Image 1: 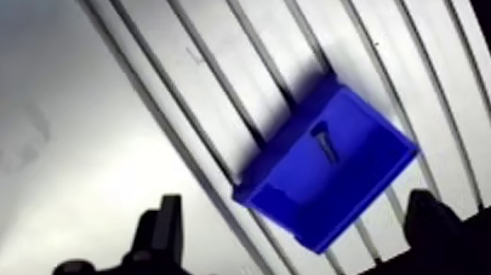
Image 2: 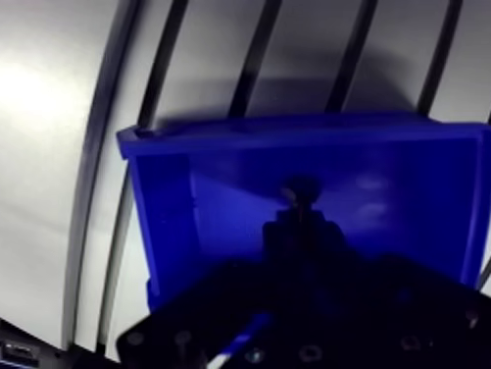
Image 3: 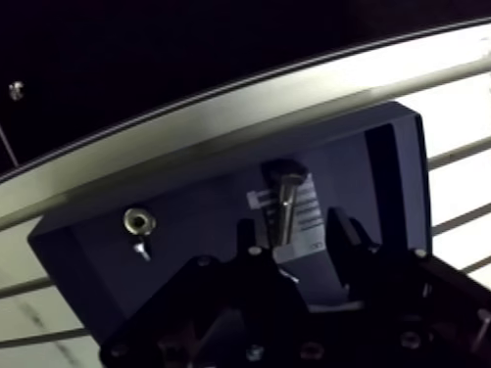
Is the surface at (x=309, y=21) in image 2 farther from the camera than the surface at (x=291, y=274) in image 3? no
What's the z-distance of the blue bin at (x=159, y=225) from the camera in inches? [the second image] 7.9 inches
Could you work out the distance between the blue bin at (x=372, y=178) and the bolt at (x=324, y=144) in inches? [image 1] 2.6 inches
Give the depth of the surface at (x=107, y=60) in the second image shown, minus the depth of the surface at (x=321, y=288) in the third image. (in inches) -1.3 inches
